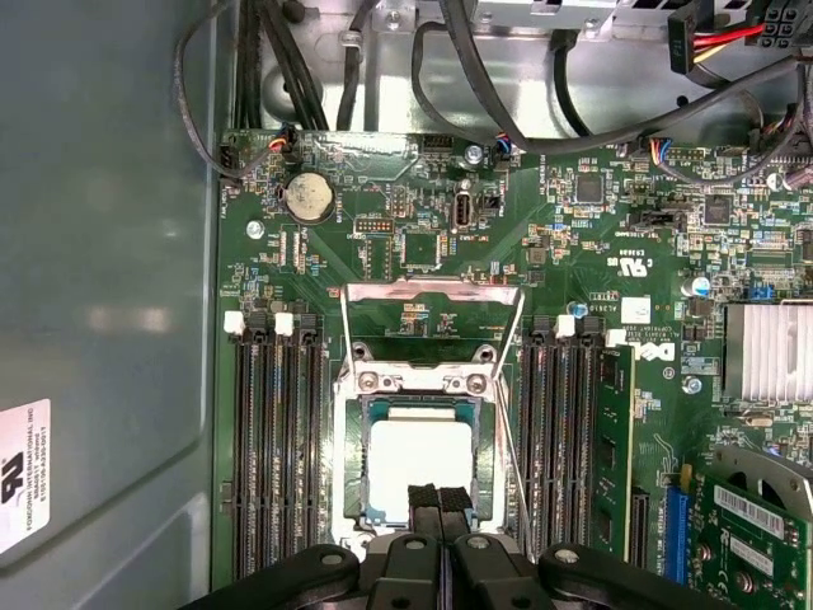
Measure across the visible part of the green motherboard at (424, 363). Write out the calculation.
True size ~ 22.7 cm
Endpoints: (216, 359), (730, 369)
Apparent size = sqrt((730 - 216)**2 + (369 - 359)**2) = 514 px
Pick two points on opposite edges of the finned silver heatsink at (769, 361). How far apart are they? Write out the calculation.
True size ~ 4.1 cm
Endpoints: (769, 305), (769, 399)
Apparent size = 399 - 305 = 94 px
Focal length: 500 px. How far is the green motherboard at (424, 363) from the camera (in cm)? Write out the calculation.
Depth = focal length * true size / apparent size = 500 * 22.7 / 514 = 22.1 cm
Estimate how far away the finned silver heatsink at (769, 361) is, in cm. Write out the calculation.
Depth = focal length * true size / apparent size = 500 * 4.1 / 94 = 21.8 cm
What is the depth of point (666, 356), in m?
0.223
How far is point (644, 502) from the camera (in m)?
0.214
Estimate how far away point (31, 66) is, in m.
0.108
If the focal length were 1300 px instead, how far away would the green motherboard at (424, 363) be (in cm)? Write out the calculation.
Depth = focal length * true size / apparent size = 1300 * 22.7 / 514 = 57.4 cm
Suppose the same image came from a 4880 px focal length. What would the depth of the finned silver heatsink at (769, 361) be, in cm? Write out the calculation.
Depth = focal length * true size / apparent size = 4880 * 4.1 / 94 = 212.9 cm
